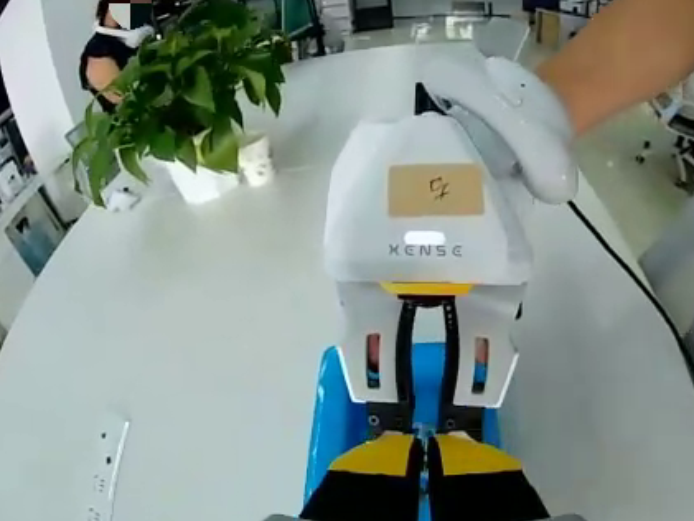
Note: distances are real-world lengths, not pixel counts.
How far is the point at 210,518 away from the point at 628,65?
1.459 feet

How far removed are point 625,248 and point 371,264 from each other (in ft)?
1.254

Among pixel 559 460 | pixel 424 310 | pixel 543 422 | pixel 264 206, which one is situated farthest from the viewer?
pixel 264 206

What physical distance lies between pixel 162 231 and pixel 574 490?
659 mm

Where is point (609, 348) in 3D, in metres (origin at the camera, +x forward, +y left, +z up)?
(0.239, -0.230, -0.079)

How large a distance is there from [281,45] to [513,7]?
5.881 m

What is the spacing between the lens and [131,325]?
1.329ft

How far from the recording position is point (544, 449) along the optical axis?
0.659 feet

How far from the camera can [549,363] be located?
24.9 cm

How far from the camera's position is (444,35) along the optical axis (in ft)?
13.172

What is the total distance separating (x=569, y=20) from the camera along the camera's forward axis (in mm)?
3130

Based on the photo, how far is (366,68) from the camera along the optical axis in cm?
108.2

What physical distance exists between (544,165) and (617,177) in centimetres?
208.9

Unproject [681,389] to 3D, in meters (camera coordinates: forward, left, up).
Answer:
(0.183, -0.287, -0.114)

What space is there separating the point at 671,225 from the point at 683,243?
0.026m

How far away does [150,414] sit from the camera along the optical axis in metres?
0.301

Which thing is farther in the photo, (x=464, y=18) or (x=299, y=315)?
(x=464, y=18)

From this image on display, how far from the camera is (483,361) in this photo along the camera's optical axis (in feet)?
0.471

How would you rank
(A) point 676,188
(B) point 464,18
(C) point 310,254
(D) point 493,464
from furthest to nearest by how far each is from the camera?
1. (B) point 464,18
2. (A) point 676,188
3. (C) point 310,254
4. (D) point 493,464

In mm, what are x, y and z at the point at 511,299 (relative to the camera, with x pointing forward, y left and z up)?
(141, -72, -17)

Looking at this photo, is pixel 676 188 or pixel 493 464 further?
pixel 676 188

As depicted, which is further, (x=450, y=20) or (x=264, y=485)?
(x=450, y=20)

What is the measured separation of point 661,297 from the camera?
266 millimetres
